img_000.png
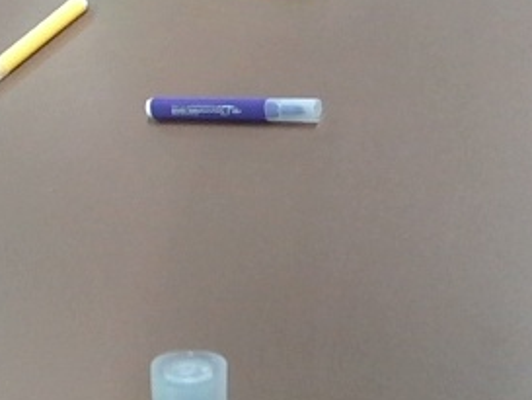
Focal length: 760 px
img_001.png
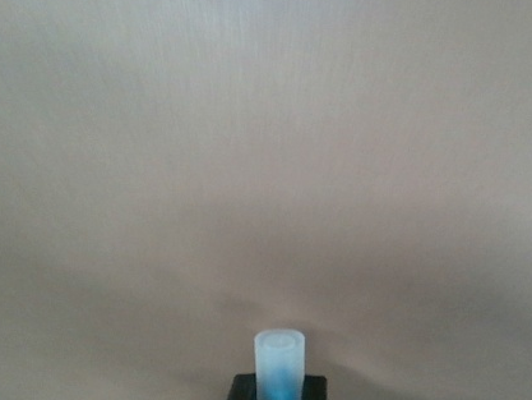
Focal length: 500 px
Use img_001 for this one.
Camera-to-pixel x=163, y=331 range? Approximately 183 millimeters.
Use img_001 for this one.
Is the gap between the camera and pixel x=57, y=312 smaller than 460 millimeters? Yes.
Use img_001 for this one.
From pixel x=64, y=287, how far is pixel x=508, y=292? Roughly 160 millimeters.
